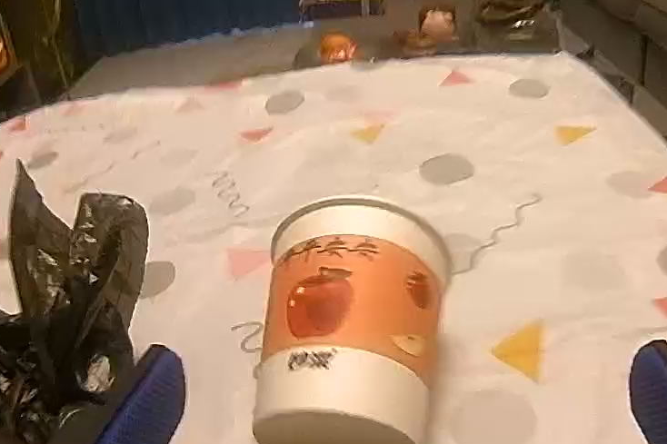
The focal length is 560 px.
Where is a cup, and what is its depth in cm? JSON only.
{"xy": [350, 323], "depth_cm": 15.9}
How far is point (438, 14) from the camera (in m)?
1.221
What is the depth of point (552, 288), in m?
0.246
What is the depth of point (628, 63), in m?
1.943
